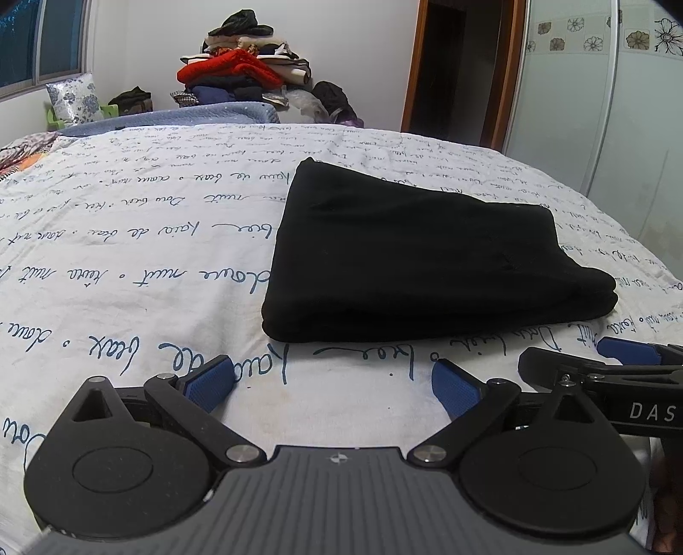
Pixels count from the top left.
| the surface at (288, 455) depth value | 2.4 inches |
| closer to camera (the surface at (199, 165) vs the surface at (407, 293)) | The surface at (407, 293) |
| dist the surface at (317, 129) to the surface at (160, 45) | 108.2 inches |
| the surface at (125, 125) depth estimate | 40.3 inches |
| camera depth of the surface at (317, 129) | 26.2 inches |
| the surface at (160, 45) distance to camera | 75.3 inches |
